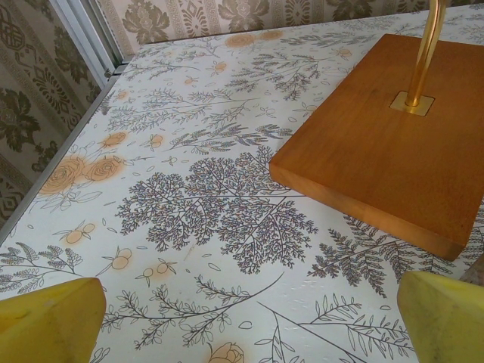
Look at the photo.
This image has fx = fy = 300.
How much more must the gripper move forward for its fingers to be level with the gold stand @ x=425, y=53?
Around 0.140 meters to go.

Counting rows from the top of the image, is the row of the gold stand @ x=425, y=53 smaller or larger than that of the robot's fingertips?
The row number is smaller for the gold stand @ x=425, y=53.

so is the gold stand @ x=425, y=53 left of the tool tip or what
no

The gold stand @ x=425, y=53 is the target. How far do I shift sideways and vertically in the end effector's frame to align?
Move the gripper 0.116 meters to the right and 0.064 meters up.

